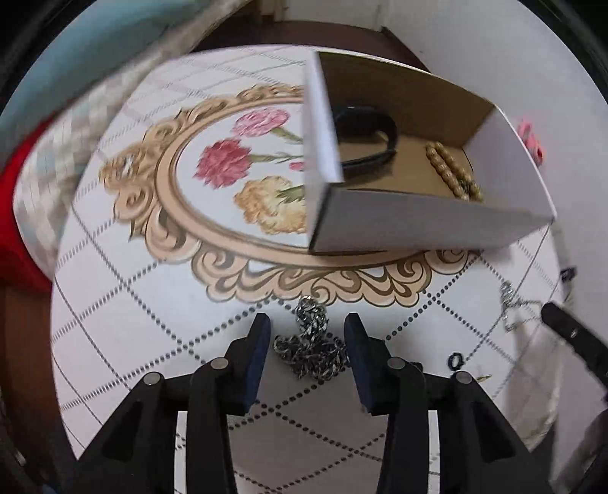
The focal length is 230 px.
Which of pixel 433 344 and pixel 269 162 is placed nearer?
pixel 433 344

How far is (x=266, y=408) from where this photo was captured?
0.11 m

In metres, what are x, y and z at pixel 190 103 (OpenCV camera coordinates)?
(-0.117, -0.157, 0.176)

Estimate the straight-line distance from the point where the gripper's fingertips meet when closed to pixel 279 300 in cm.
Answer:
1.9

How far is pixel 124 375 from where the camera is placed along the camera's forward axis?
10.6cm

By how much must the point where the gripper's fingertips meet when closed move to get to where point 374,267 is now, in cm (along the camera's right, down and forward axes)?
(4.3, -2.9, 1.3)

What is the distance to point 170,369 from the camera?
0.371 feet

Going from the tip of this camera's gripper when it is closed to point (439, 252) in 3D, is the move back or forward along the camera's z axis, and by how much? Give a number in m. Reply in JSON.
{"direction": "forward", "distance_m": 0.021}

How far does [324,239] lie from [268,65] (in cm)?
24.2

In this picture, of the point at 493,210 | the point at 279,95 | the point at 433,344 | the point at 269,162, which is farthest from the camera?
the point at 279,95

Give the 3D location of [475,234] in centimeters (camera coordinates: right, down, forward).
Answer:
(10.8, -1.5, 12.0)

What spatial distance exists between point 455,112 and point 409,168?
77 mm

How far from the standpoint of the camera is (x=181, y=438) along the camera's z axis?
0.10m

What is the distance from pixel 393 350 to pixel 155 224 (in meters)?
0.18

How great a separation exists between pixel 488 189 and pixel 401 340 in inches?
6.51

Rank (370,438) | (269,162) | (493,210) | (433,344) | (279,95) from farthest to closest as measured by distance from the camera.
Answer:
(279,95) > (269,162) > (433,344) > (370,438) > (493,210)

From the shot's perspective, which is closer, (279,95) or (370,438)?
(370,438)

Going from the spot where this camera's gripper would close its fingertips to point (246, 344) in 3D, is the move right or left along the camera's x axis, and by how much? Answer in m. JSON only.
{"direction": "left", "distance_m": 0.025}

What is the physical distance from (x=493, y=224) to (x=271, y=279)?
139 millimetres

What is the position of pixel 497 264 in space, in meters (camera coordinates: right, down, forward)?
(0.170, 0.006, 0.155)

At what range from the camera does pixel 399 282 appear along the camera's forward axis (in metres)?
0.14

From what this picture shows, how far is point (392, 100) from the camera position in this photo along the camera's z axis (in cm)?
14.4

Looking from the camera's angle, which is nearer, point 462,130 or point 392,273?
point 392,273

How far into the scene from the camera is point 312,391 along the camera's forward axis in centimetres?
11.9

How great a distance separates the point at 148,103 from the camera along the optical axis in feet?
0.58

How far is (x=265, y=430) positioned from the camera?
0.357 feet

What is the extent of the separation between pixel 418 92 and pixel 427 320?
0.566 feet
